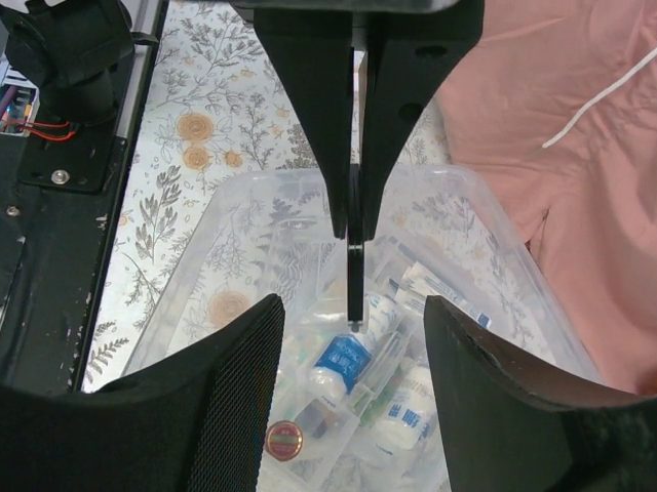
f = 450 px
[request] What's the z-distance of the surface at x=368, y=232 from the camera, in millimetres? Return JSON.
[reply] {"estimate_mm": 191}
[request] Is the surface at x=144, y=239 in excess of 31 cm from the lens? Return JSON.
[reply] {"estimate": true}
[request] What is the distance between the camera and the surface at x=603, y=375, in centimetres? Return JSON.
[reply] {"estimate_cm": 50.5}
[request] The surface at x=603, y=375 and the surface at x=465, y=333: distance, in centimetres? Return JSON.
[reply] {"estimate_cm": 51.5}
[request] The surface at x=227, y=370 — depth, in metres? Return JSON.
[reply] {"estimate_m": 0.089}
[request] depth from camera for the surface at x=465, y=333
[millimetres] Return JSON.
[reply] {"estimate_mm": 104}
